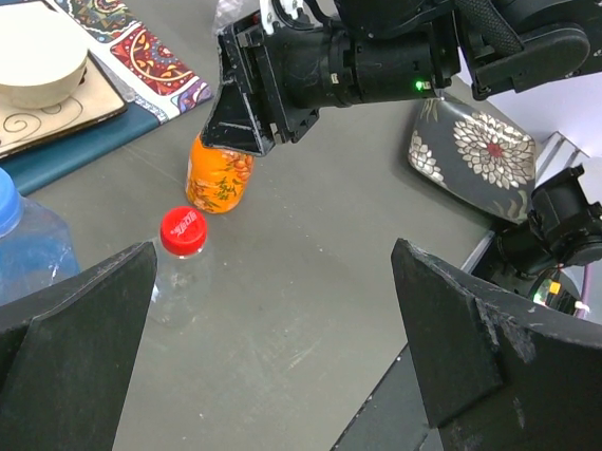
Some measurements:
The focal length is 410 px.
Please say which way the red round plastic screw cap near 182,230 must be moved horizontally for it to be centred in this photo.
right
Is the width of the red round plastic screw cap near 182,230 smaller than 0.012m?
no
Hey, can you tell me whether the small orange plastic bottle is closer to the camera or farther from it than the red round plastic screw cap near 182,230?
farther
